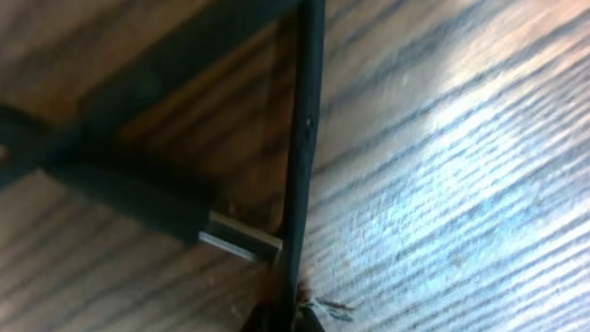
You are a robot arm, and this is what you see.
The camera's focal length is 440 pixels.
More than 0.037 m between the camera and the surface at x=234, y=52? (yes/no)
yes
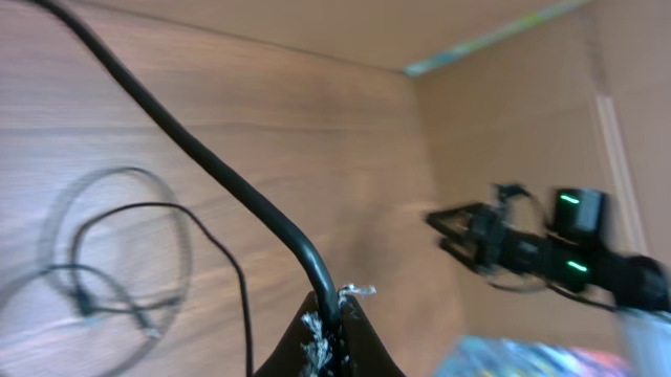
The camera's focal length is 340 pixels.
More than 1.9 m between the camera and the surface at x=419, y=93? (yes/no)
no
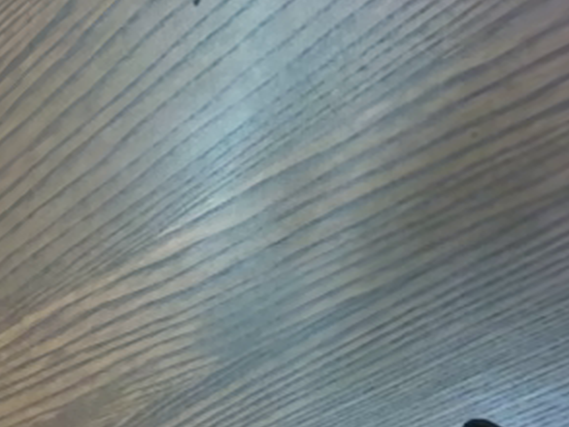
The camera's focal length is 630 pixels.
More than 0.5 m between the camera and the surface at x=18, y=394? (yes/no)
no
